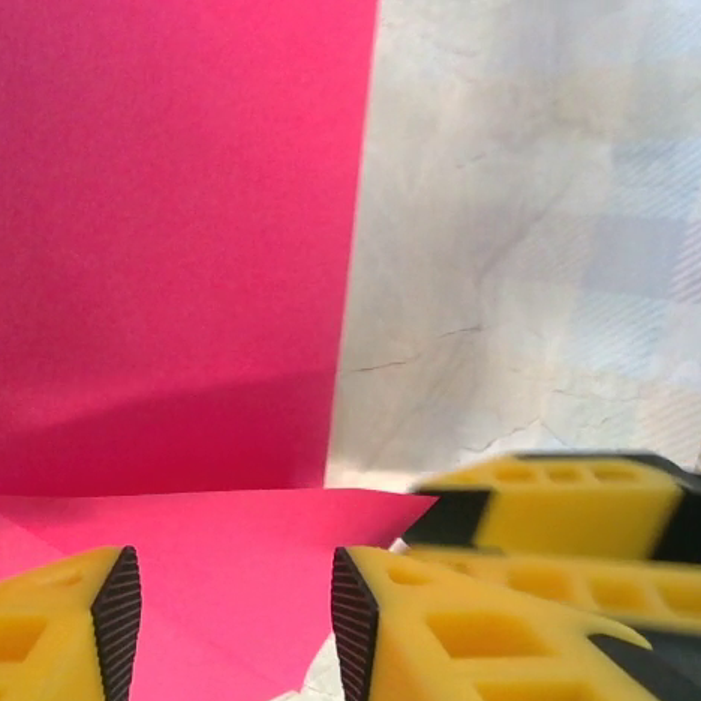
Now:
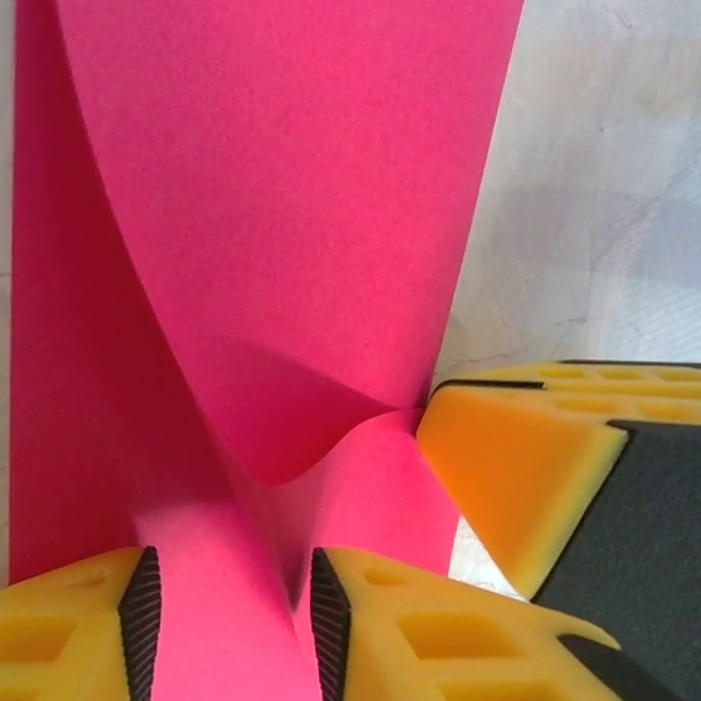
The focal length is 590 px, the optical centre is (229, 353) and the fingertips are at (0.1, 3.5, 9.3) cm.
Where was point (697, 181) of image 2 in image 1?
[574, 204]
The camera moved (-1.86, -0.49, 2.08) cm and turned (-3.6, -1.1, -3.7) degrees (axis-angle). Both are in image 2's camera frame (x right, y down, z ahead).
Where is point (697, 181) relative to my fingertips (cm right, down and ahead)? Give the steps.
Same point in image 1: (574, 204)
Lens distortion: small
Without the rotation = (574, 204) rotated by (3.6, 1.1, 3.7) degrees = (606, 186)
Disparity in x = 606 - 697 = -91 px
Pixels from centre = 606 - 229 = 377 px
Depth = (focal length · move right - pixels from centre · move ahead) / disparity = (590 · (-1.86) - 377 · 2.08) / (-91) = (-1097.4 - 784.16) / (-91) = -1881.56 / (-91) = 20.7 cm
Right of the camera ≈ 16.6 cm
Down from the camera ≈ -6.1 cm
Offset = (right, down, depth) - fingertips = (16.6, -6.1, 20.7) - (0.1, 3.5, 9.3) = (16.5, -9.6, 11.4) cm
Between the fingers? no
